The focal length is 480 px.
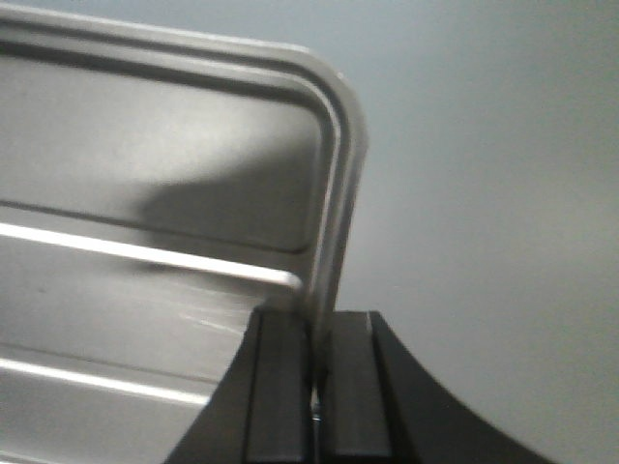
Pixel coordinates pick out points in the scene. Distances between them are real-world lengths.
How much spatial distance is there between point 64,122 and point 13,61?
18 millimetres

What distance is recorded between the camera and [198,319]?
0.431 ft

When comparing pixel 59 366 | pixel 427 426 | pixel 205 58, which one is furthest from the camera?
pixel 59 366

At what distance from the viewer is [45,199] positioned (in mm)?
126

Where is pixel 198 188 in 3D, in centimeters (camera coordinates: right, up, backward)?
(-2.8, 0.6, -12.1)

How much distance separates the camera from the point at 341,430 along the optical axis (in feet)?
0.264

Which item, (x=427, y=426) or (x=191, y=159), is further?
(x=191, y=159)

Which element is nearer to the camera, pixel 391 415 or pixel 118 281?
pixel 391 415

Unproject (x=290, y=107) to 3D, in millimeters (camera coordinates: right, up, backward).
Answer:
(-4, 26, -114)

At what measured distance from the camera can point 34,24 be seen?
10.9 cm

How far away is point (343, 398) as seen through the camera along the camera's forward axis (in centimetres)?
8.7

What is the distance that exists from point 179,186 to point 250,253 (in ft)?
0.082

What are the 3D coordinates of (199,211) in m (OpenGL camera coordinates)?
(-0.028, 0.001, -0.123)

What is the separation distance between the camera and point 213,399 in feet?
0.272

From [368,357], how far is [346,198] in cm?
3.6

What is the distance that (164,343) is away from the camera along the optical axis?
13.6 centimetres

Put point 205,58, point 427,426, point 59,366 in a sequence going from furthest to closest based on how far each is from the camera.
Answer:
point 59,366 > point 205,58 > point 427,426

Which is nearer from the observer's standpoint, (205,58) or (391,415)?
(391,415)

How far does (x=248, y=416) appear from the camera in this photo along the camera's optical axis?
7.9 centimetres

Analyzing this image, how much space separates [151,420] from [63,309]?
42mm

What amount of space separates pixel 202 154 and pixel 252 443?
70 mm

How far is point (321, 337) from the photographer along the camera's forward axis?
10.9cm
